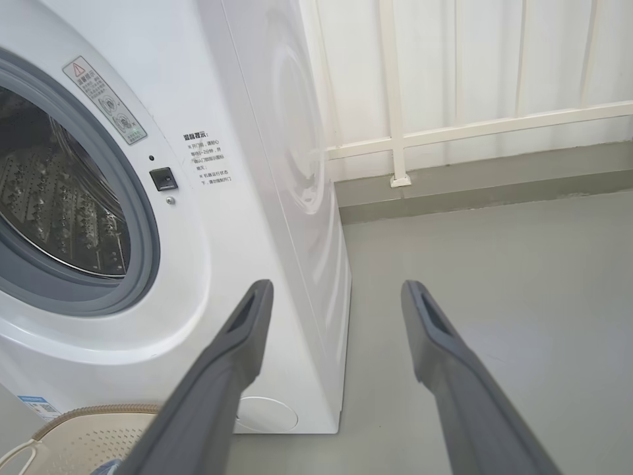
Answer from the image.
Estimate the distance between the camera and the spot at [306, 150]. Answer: 503 mm.
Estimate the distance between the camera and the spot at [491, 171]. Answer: It's about 1069 mm away.
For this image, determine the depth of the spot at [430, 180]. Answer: Depth: 1120 mm.
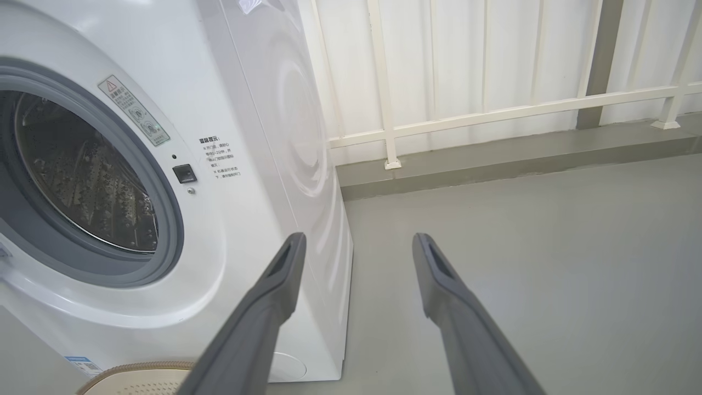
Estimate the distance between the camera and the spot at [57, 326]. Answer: 460 mm.
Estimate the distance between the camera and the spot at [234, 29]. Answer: It's about 273 mm away.
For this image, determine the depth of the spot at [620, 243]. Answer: Depth: 659 mm.
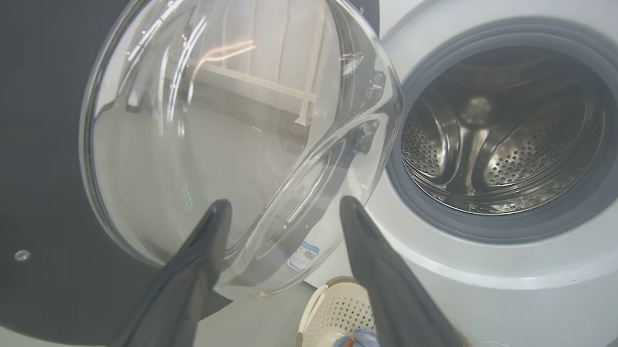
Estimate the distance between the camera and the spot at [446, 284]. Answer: 521 mm.
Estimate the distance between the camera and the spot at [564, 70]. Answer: It's about 359 mm away.
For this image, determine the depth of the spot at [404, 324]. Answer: Depth: 64 mm.
